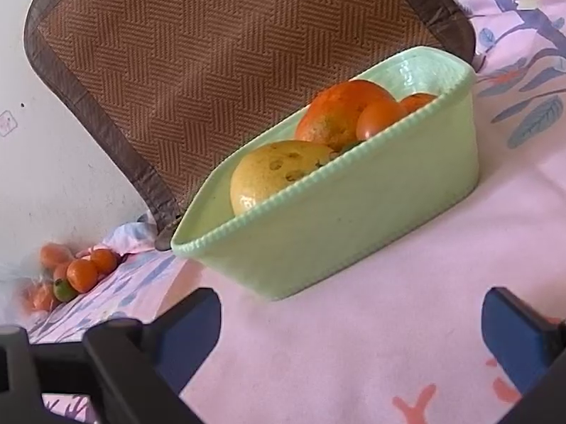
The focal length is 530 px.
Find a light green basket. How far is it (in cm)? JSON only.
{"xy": [417, 169], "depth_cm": 23.7}
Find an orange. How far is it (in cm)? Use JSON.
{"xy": [82, 274], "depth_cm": 53.4}
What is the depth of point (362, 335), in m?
0.21
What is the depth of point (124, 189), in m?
0.59
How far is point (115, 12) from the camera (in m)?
0.50
